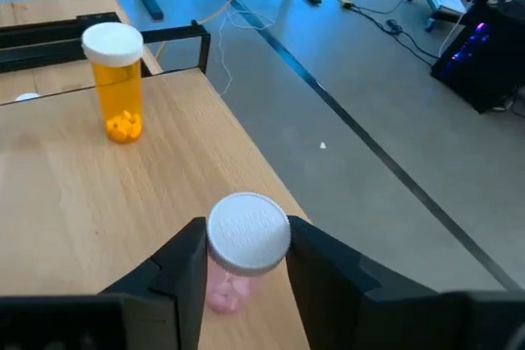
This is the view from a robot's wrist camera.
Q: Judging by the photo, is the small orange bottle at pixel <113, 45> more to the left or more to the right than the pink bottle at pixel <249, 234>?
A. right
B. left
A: B. left
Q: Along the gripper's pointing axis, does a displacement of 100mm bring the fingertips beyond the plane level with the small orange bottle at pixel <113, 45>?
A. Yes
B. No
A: A. Yes
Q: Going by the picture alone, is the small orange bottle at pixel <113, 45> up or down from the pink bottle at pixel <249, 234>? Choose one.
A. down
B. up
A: B. up
